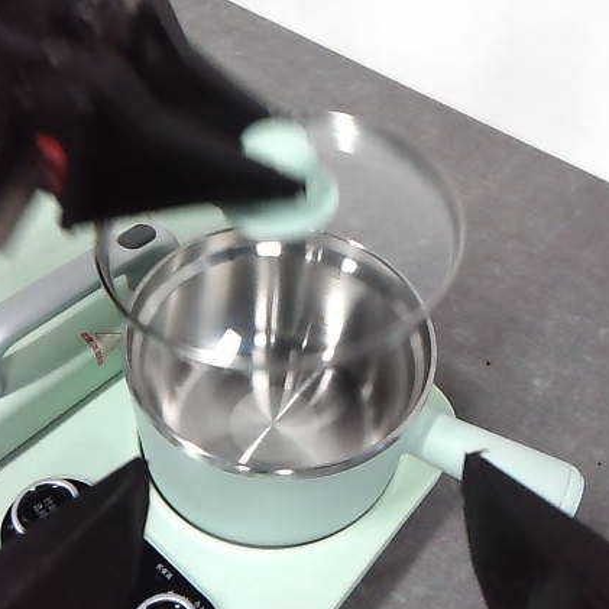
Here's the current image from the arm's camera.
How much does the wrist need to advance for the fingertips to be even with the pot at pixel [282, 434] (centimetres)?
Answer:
approximately 22.8 centimeters
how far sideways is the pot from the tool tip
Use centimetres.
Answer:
1.4 centimeters to the left
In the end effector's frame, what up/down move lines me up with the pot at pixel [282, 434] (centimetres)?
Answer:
12.9 centimeters down
